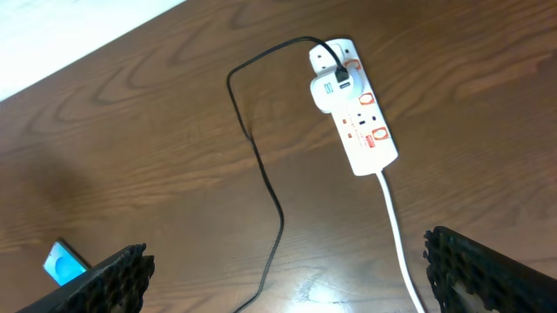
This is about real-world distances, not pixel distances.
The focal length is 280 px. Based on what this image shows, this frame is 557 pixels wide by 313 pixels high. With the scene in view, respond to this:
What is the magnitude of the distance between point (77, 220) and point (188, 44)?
41.4cm

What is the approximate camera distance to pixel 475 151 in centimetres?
38.0

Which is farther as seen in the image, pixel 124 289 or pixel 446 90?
pixel 446 90

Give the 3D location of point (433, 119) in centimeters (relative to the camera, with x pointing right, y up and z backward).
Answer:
(22.4, 5.0, -39.7)

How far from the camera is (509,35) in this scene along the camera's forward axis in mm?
379

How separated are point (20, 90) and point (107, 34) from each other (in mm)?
275

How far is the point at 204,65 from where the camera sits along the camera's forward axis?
50.8cm

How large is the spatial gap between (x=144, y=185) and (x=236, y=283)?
0.245 metres

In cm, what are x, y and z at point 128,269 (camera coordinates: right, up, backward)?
(-4.6, -3.6, -8.8)

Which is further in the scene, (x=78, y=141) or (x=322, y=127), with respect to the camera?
(x=78, y=141)

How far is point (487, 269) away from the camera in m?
0.066

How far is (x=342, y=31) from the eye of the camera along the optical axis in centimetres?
44.2

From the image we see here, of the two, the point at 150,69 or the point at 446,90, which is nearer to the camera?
the point at 446,90

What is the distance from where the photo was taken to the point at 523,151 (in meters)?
0.365

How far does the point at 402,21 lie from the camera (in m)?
0.422

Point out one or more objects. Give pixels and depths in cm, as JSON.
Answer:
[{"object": "white adapter", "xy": [329, 91], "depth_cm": 38.4}]

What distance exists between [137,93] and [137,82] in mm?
22

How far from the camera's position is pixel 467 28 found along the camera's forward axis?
398 millimetres
